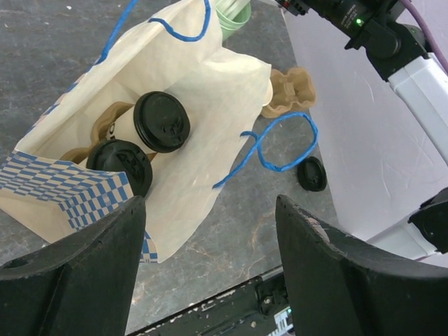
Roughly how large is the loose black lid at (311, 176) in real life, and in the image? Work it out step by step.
Real size ≈ 9.2 cm
Edges: (311, 156), (311, 191)
Apparent size = 191 − 156 = 35 px
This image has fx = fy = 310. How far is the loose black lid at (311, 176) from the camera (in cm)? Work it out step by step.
Depth = focal length × real size / apparent size = 310 × 9.2 / 35 = 81.5 cm
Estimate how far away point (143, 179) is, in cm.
39.3
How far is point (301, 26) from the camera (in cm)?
94.7
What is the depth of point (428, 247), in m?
0.437
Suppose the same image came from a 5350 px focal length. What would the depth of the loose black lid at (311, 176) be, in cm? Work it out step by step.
Depth = focal length × real size / apparent size = 5350 × 9.2 / 35 = 1406.3 cm
